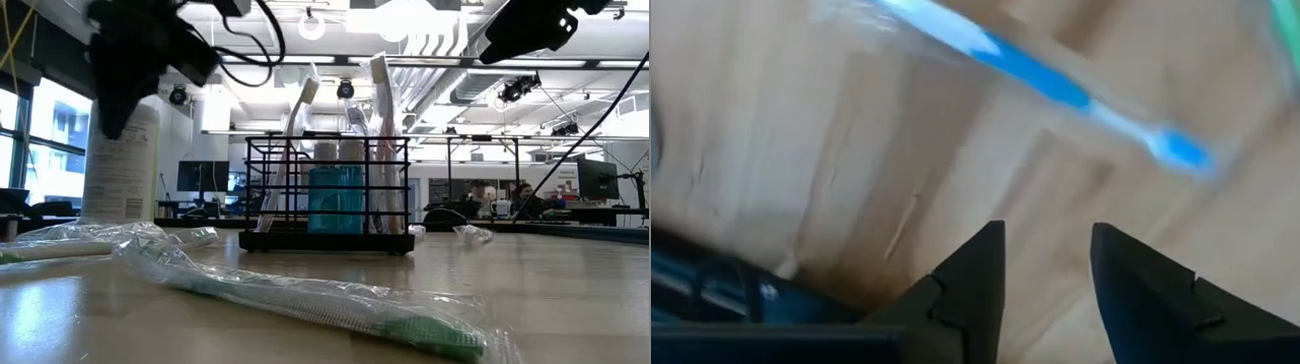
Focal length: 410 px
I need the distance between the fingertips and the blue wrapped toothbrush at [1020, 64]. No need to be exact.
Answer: 10 cm
